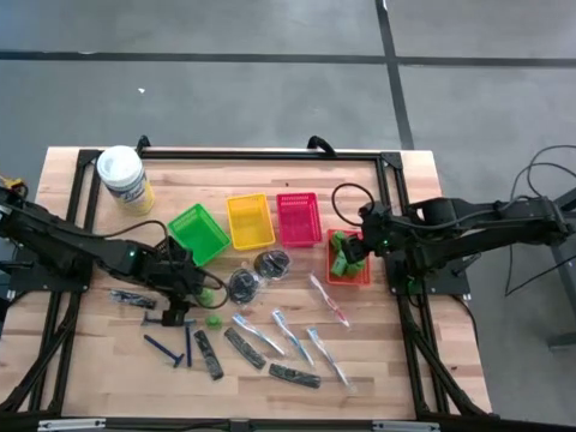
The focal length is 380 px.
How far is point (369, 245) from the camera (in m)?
0.824
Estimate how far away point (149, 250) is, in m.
0.776
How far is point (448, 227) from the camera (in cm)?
67.0
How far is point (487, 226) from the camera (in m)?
0.700
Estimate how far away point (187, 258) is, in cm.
89.5
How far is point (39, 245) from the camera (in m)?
0.819
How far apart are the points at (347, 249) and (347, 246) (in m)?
0.005
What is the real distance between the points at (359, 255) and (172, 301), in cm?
42.3
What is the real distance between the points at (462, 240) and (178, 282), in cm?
63.6
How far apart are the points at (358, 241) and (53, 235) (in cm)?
59.8
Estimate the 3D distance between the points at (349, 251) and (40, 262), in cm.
69.9
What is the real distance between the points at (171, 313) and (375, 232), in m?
0.462
